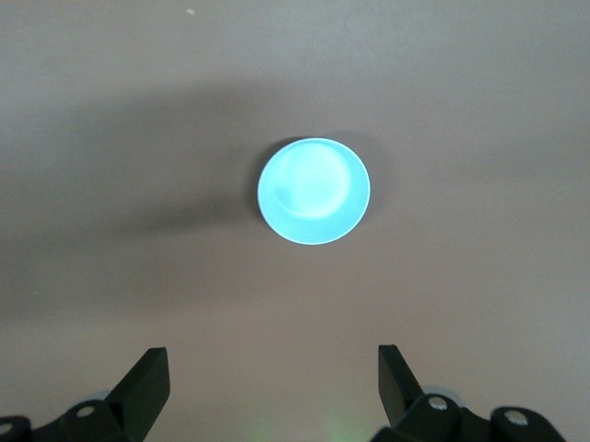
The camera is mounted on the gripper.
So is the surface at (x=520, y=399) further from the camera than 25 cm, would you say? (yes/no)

Yes

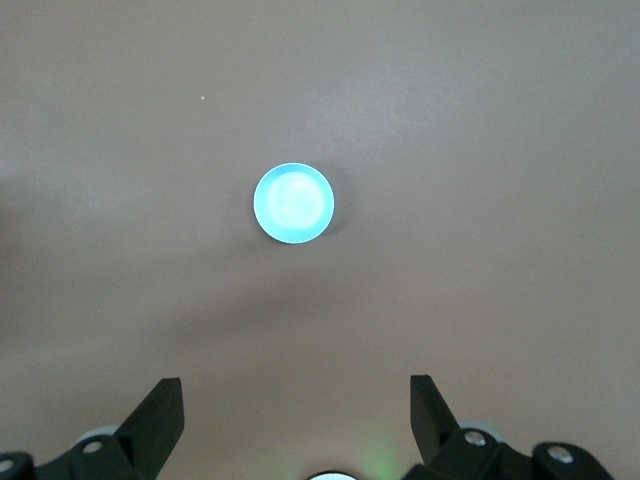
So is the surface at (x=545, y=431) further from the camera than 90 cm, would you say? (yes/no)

No

